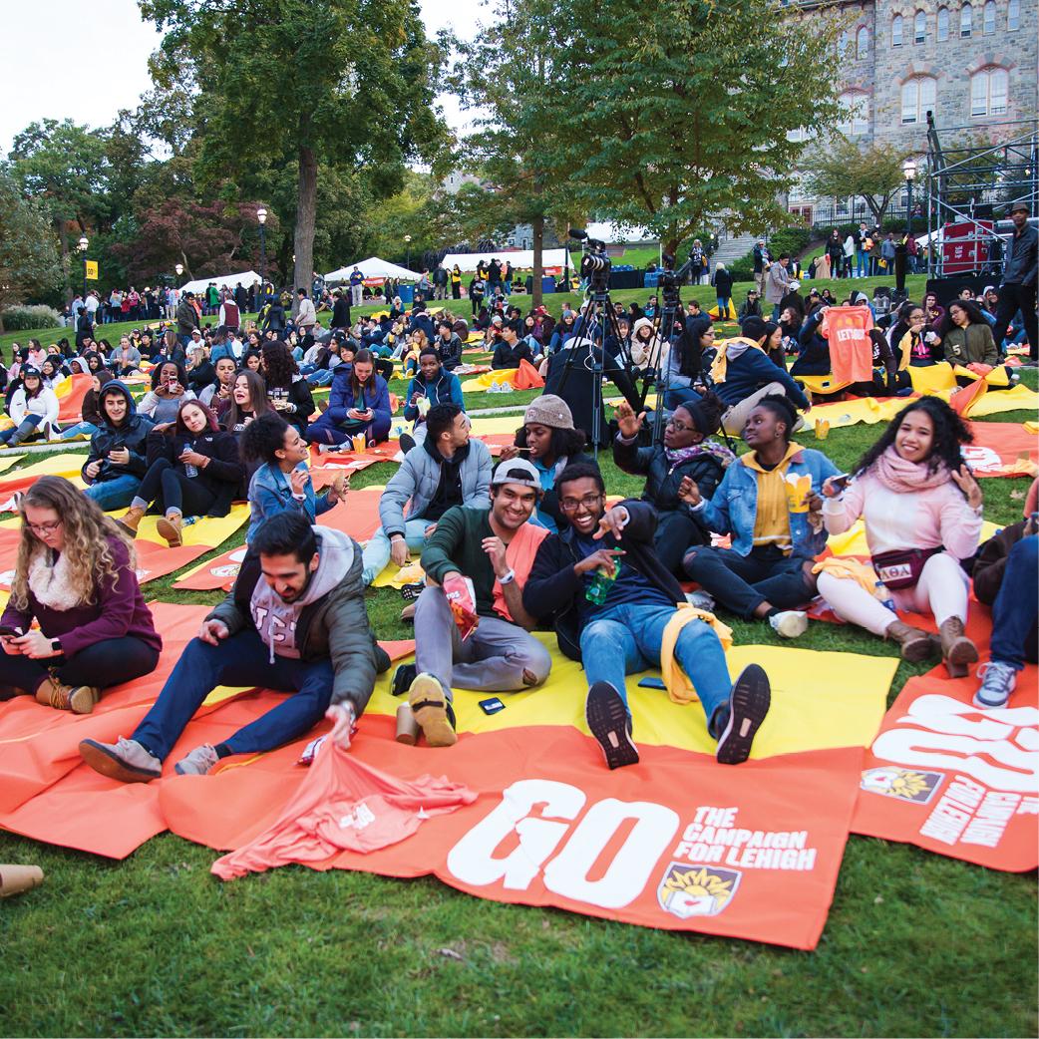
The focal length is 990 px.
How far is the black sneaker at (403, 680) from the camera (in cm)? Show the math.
Edges: (411, 663), (395, 696)
Physical span across the line of sight ≈ 16.9 cm
Span in the image = √((411 - 395)² + (696 - 663)²) = 37 px
Depth = focal length · physical span / span in the image = 990 · 16.9 / 37 = 452.2 cm
